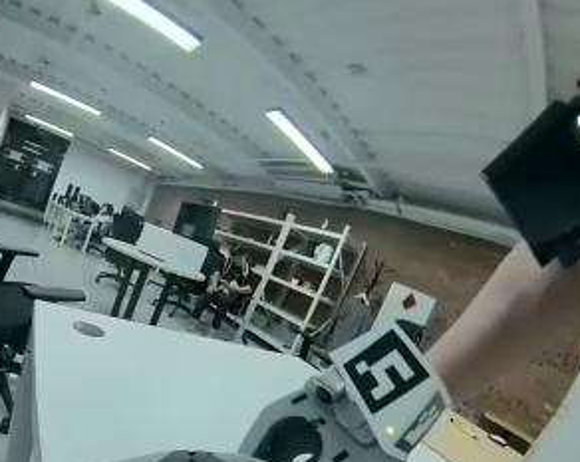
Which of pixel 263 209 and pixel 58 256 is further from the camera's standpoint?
pixel 263 209

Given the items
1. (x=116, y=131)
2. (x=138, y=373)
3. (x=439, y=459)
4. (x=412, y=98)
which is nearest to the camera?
(x=138, y=373)

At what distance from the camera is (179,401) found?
1.103ft

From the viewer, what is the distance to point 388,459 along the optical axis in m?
0.200

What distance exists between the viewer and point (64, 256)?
3956 mm

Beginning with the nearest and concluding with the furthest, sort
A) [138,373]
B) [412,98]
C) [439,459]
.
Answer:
[138,373], [439,459], [412,98]

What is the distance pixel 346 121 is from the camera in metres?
3.539

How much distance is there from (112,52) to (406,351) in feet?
14.394

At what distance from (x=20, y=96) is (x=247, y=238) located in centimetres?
530.9

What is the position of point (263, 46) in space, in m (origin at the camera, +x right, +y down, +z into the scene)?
(-0.143, -1.591, 2.552)

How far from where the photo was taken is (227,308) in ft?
11.247

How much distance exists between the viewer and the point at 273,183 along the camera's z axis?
5764 mm

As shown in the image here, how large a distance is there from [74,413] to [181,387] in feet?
0.630

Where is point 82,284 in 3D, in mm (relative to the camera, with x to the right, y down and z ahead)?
(-2456, 558, 2991)

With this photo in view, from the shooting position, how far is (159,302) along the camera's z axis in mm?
2547

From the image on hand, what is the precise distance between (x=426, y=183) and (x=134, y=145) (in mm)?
5145

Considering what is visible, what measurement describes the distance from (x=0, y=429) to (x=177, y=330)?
7.912 feet

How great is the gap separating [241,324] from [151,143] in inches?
154.08

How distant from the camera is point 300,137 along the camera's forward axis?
3433 millimetres

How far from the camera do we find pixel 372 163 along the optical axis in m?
3.960

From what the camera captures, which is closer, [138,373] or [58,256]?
[138,373]

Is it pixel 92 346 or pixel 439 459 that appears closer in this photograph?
pixel 92 346

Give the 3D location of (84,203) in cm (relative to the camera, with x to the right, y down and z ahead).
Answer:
(-386.8, -73.4, 500.7)
